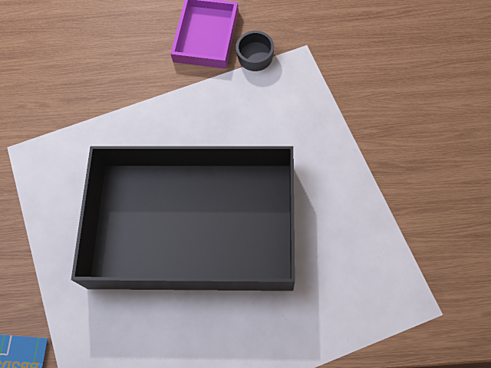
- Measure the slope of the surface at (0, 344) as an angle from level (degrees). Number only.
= 24
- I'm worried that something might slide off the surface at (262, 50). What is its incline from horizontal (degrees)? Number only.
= 1
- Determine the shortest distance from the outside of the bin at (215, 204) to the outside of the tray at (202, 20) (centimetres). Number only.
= 15
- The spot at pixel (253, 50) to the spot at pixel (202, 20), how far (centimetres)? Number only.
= 10
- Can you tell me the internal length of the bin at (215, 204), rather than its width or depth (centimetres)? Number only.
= 25
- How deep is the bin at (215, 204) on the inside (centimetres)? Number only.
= 5
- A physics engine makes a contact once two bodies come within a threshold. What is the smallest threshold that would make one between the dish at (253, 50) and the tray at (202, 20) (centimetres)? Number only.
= 1
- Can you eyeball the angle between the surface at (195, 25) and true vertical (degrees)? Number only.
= 90
